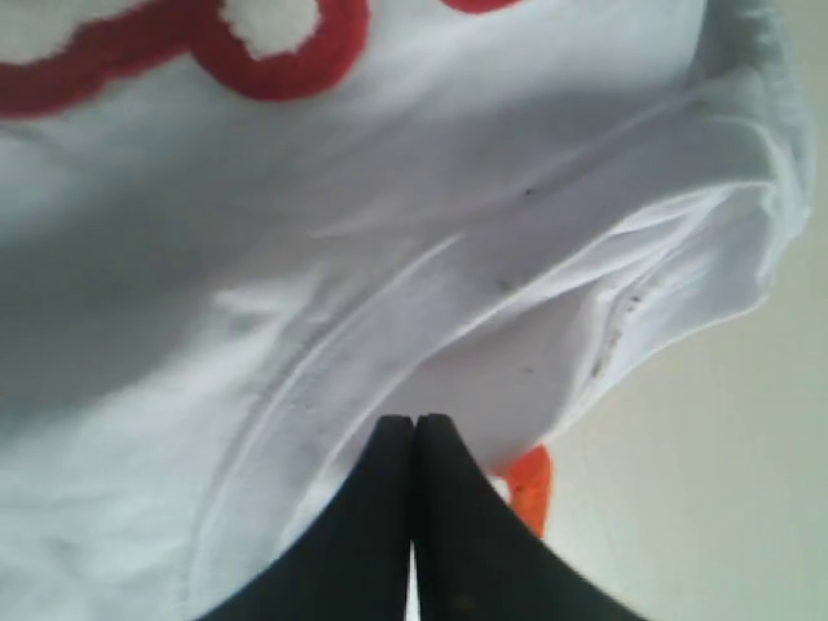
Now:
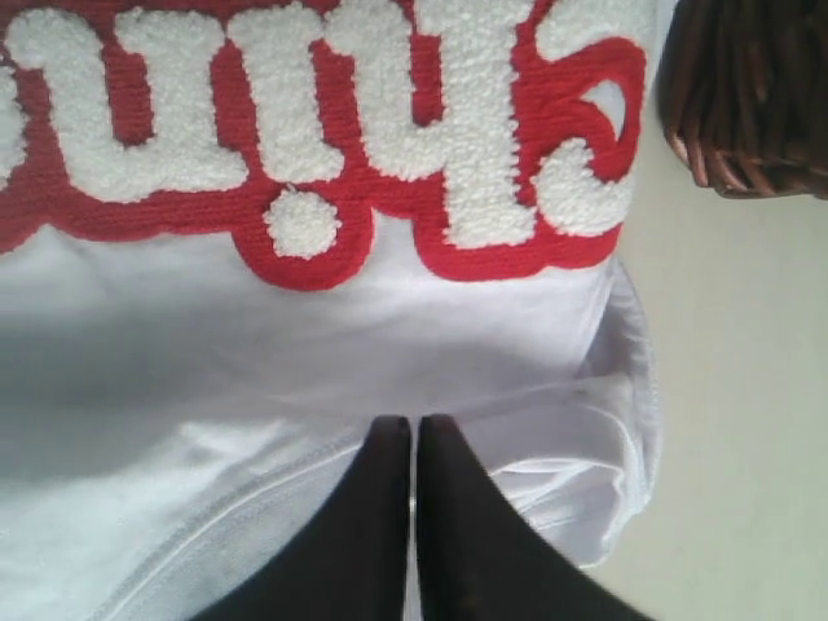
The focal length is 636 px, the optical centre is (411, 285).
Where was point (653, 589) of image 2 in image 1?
[778, 340]
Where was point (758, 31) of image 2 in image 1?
out of view
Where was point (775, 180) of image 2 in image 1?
out of view
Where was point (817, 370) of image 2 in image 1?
out of view
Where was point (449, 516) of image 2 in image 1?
on the gripper
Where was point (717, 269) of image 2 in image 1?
out of view
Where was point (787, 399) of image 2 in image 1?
out of view
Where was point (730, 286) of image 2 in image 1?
out of view
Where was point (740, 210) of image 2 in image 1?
out of view
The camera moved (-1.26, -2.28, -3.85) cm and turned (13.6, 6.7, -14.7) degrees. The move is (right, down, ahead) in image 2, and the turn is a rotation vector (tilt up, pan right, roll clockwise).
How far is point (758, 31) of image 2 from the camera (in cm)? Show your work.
Match in image 1: out of view, so can't triangulate
Estimated depth ≈ 18.0 cm
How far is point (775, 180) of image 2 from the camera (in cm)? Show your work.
Match in image 1: out of view, so can't triangulate
Estimated depth ≈ 19.0 cm
